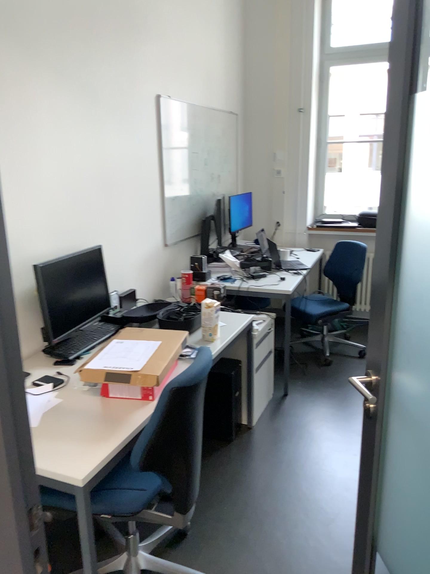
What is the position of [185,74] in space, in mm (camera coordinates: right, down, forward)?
(-205, -1500, 3457)

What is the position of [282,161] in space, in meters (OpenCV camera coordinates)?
(0.67, -1.16, 4.65)

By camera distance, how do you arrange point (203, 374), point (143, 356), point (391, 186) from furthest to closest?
1. point (143, 356)
2. point (203, 374)
3. point (391, 186)

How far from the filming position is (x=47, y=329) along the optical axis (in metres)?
2.27

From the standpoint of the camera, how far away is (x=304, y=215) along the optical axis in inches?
191

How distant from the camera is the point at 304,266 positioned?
3967 mm

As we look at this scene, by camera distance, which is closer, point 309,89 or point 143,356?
point 143,356

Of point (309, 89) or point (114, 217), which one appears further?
point (309, 89)

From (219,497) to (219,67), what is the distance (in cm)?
332

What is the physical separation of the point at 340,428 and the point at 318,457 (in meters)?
0.36

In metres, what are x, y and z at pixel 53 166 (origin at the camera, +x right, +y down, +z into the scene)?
(-0.77, -0.55, 2.29)

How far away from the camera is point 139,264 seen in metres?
3.10

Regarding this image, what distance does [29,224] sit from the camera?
7.17 ft

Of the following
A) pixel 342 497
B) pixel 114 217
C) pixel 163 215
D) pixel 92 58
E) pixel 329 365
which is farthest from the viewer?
pixel 329 365

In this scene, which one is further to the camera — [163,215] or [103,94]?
[163,215]

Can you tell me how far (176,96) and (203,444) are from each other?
2331 millimetres

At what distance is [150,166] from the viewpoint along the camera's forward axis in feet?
10.2

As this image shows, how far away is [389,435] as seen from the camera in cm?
129

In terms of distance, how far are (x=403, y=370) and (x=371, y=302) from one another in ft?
0.61

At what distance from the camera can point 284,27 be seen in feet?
14.3

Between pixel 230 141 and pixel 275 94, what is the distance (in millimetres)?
682

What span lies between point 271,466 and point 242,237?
8.11ft

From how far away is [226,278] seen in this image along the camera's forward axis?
11.8 feet
